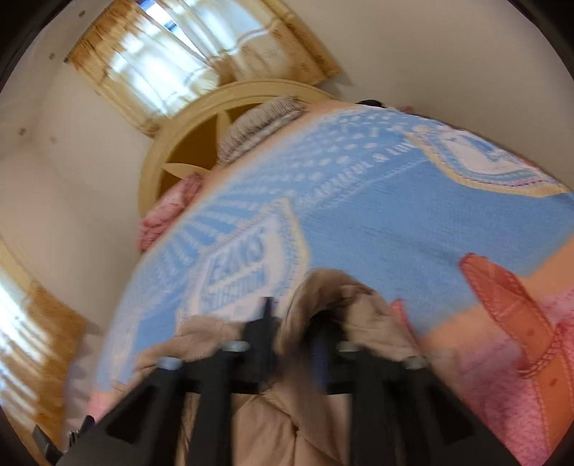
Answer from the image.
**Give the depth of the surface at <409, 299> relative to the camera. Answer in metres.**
0.193 metres

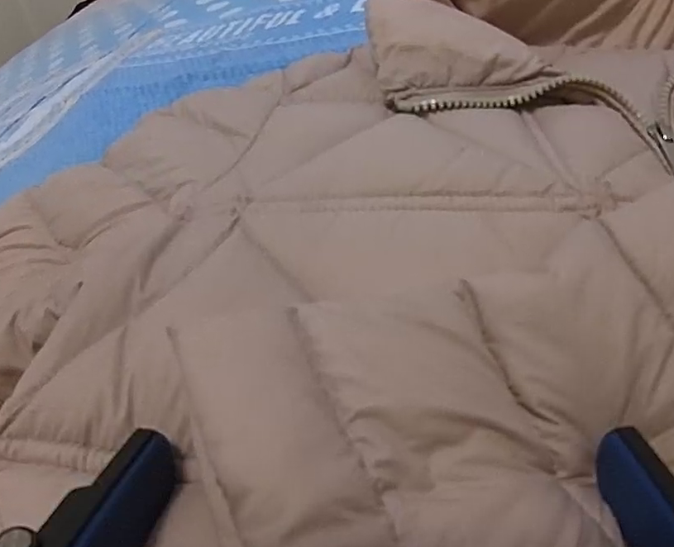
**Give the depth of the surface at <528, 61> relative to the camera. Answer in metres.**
0.205 metres

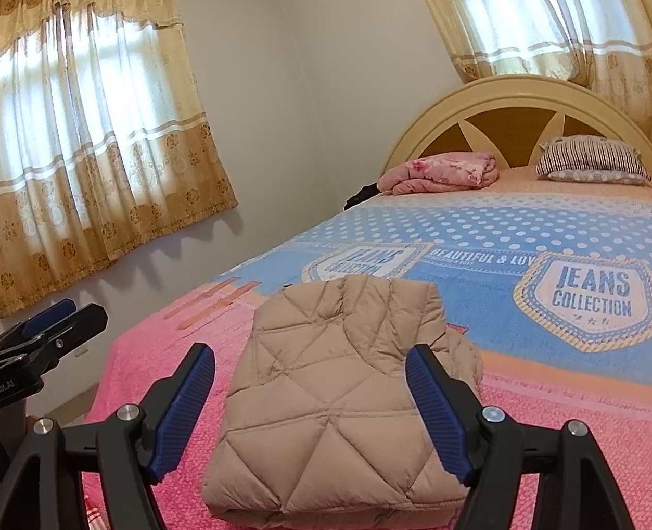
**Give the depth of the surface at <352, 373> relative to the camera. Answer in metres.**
0.301 metres

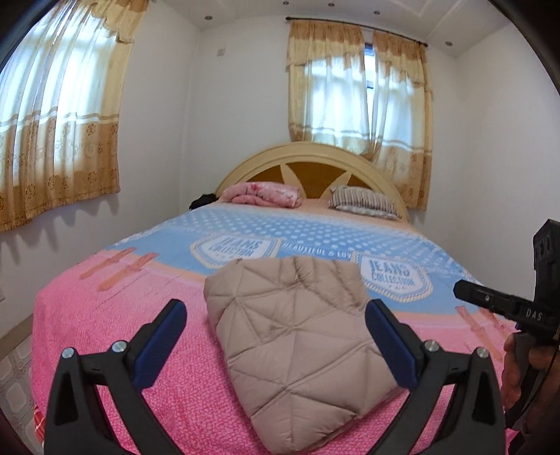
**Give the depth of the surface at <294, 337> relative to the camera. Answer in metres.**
0.256 metres

